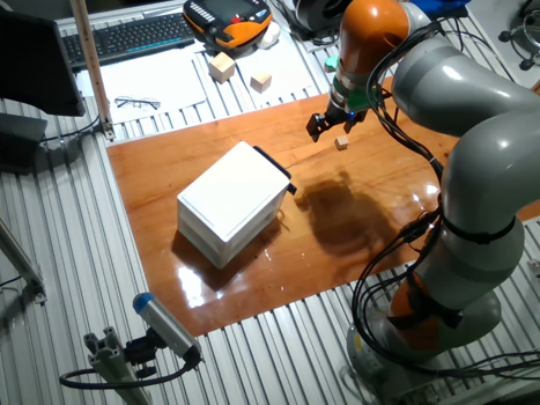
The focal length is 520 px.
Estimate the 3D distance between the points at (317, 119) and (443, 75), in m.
0.432
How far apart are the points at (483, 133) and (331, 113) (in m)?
0.532
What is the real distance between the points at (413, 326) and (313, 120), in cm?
53.6
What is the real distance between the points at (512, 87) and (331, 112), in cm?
47.6
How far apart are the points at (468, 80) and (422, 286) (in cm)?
36.0
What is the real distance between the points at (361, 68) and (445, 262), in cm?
41.1
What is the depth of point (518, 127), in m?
0.717
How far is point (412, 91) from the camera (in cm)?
86.2
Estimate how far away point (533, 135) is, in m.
0.707
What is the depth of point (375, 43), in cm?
96.7
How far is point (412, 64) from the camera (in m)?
0.869
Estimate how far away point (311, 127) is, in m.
1.277
